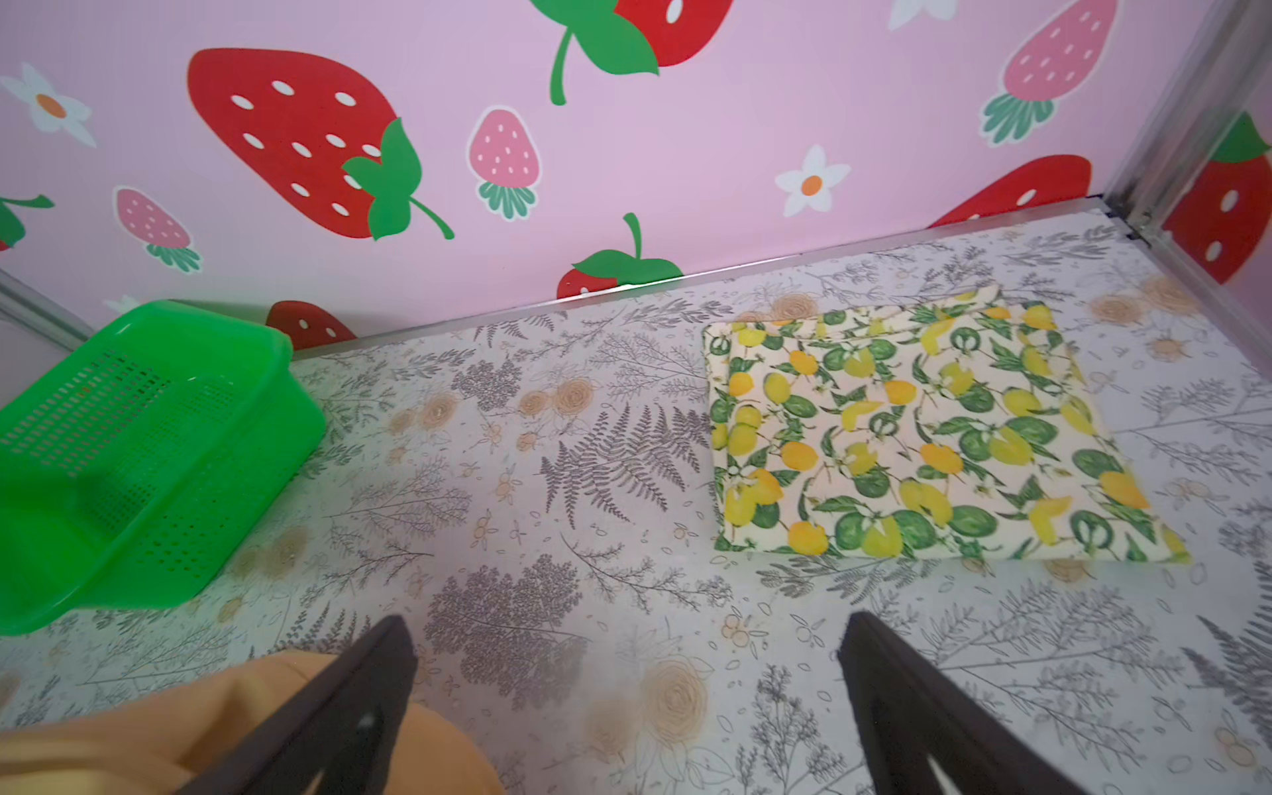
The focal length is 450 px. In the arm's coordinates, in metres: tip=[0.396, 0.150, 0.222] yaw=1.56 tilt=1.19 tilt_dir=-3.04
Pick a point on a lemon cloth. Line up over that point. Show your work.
Lemon cloth: pixel (911, 434)
Where the gripper would land: (728, 743)
Gap right in the picture ≈ 0.144 m
Gap up in the picture ≈ 0.152 m
Picture right, in the arm's axes = (cos(yaw), sin(yaw)) = (cos(1.56), sin(1.56)) = (0.011, 1.000)
Picture up, in the arm's axes = (-sin(yaw), cos(yaw)) = (-1.000, 0.011)
Move = gap right × picture right + gap up × picture up = 0.144 × (0.011, 1.000) + 0.152 × (-1.000, 0.011) = (-0.150, 0.146) m
New position = tip + move = (0.396, 0.150) + (-0.150, 0.146) = (0.246, 0.296) m
Length of the move = √((-0.150)² + 0.146²) = 0.209 m
Lined up to begin with (within 0.02 m)? 0.209 ≥ 0.02, so no
